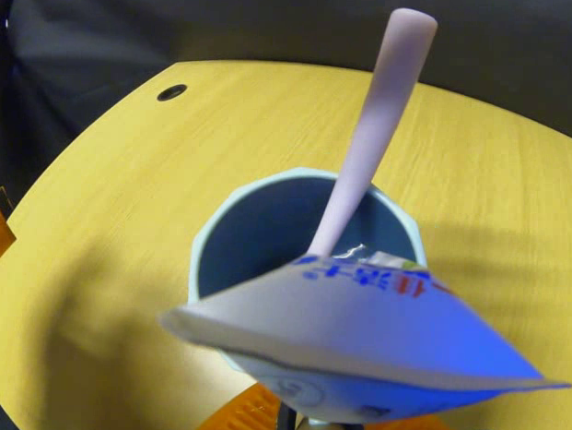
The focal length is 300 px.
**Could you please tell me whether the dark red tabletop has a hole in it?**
There is a small dark round spot that looks like a hole, but the tabletop is actually a yellow wood colour rather than dark red.

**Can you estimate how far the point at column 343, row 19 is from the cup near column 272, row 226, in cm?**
36.4

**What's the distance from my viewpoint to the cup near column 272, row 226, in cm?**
13.3

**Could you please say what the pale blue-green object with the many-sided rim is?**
It is a cup.

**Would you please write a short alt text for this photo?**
A pale cup on a yellow wooden table holds a light purple stick and a white and blue tube-like package, seen from above.

